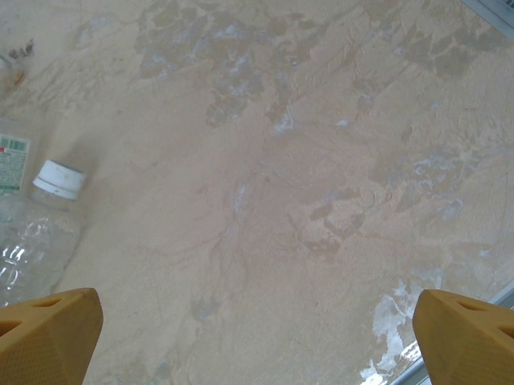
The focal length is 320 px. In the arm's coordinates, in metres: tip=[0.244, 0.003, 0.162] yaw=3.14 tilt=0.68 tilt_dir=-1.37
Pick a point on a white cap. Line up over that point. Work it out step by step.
White cap: pixel (59, 180)
Where the gripper would land: (290, 273)
Error right in the image ≈ -0.167 m
Error up in the image ≈ 0.069 m
Image right, in the arm's axes = (cos(yaw), sin(yaw)) = (cos(3.14), sin(3.14)) = (-1.000, 0.002)
Image up, in the arm's axes = (-sin(yaw), cos(yaw)) = (-0.002, -1.000)
Move = error right × image right + error up × image up = -0.167 × (-1.000, 0.002) + 0.069 × (-0.002, -1.000) = (0.167, -0.069) m
Goal = tip + move = (0.244, 0.003) + (0.167, -0.069) = (0.411, -0.066) m
Length of the move = √(0.167² + (-0.069)²) = 0.181 m
Lined up already (within 0.02 m)? 0.181 ≥ 0.02, so no
